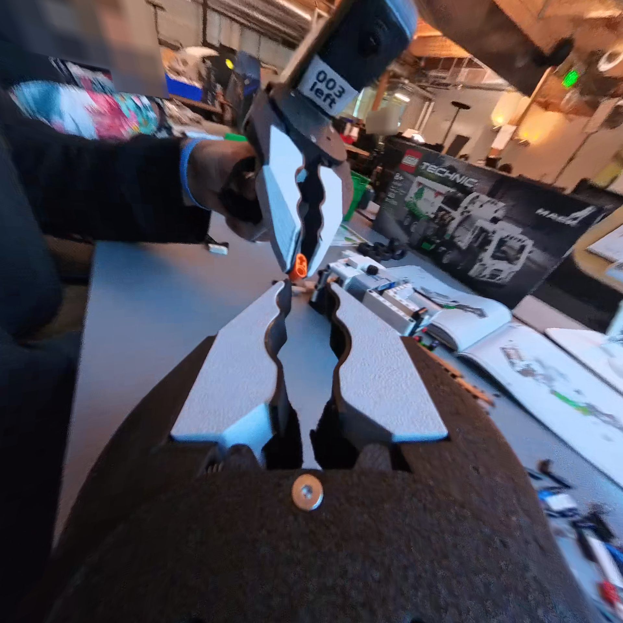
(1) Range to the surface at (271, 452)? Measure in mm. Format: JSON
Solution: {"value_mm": 175}
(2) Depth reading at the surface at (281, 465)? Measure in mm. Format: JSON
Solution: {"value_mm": 170}
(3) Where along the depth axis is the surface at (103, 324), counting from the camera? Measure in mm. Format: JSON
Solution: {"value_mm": 221}
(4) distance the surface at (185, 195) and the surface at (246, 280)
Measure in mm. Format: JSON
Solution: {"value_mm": 112}
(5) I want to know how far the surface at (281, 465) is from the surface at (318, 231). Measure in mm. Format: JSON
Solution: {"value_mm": 152}
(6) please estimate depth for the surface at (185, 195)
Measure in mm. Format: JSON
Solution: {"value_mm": 273}
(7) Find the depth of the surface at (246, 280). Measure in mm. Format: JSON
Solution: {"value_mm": 329}
